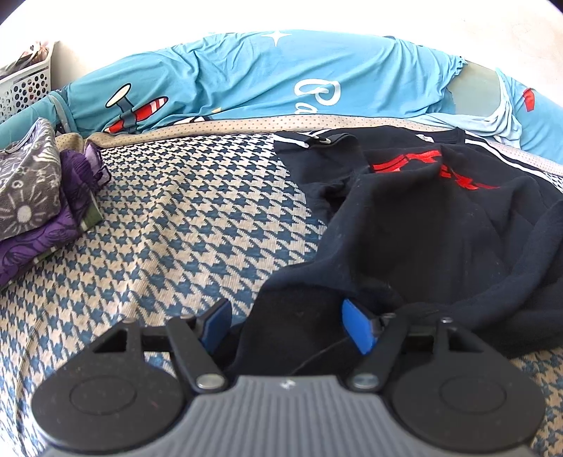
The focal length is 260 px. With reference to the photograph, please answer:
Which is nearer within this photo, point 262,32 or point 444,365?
point 444,365

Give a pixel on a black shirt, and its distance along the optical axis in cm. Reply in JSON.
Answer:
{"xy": [422, 229], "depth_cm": 19.6}

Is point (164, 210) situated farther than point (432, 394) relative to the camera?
Yes

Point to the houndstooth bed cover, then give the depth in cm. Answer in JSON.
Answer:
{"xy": [194, 229], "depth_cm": 24.1}

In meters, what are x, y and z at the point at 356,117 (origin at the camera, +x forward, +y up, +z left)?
(0.388, 0.206, -0.114)

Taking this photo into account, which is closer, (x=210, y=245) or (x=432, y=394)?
(x=432, y=394)

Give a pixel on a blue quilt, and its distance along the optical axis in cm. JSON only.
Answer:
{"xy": [246, 77], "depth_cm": 38.1}

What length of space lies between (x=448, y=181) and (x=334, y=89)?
24.4 centimetres

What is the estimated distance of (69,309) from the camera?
6.51 inches

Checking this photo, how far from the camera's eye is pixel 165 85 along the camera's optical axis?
38.7 cm

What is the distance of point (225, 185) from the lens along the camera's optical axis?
0.289 m

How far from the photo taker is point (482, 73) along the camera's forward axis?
1.056ft

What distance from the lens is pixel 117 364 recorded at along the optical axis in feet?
0.200

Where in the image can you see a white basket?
(25,84)

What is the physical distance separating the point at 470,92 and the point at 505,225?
1.034 feet

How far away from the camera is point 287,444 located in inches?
1.67

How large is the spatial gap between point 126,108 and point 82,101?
0.136m

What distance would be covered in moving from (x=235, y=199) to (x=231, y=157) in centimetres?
9.3

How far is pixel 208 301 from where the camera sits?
18.4 cm

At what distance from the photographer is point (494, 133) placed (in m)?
0.353

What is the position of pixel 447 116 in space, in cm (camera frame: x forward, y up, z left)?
(36.4, 22.4, -28.3)
